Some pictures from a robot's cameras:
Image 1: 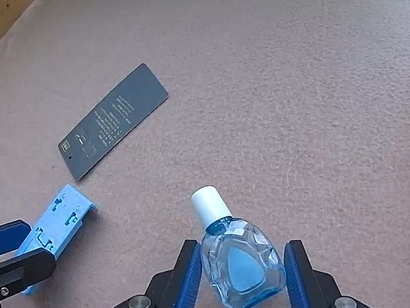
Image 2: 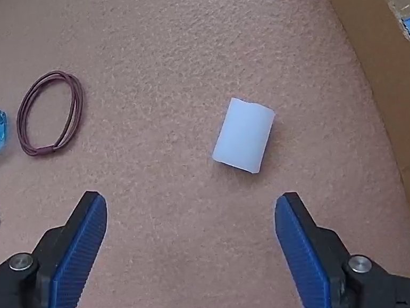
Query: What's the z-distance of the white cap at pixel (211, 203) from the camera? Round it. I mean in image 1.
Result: 13 cm
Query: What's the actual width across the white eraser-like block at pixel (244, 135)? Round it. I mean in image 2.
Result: 2 cm
